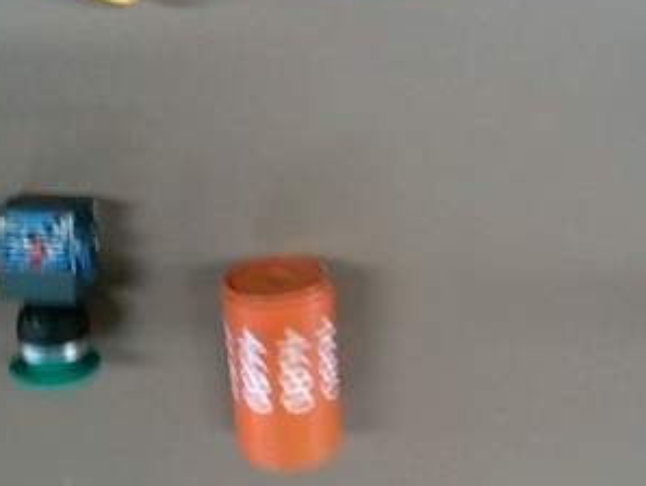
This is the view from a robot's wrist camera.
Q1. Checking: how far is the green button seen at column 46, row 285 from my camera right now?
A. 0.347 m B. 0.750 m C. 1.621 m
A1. A

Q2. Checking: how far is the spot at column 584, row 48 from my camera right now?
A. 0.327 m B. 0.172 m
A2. A

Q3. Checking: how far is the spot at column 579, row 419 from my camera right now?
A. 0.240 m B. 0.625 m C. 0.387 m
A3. C

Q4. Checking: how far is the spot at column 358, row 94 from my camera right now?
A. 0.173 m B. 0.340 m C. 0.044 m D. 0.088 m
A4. B

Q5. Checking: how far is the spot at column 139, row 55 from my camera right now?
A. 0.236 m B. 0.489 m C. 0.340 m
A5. C

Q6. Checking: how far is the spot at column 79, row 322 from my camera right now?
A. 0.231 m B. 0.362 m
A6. B

